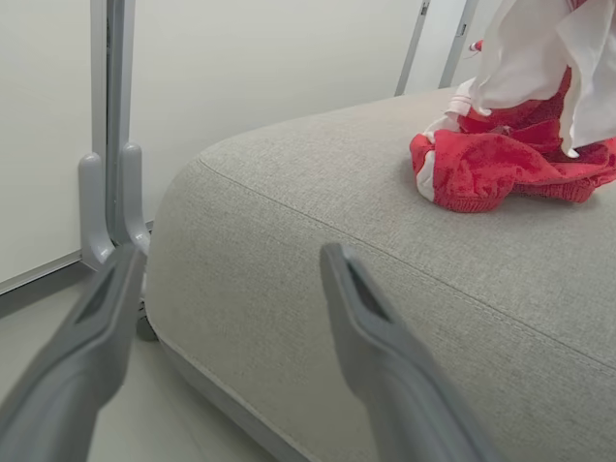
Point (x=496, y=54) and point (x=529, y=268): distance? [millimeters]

167 millimeters or so.

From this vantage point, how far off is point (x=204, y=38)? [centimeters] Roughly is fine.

Point (x=204, y=38) sits about 76 centimeters away.

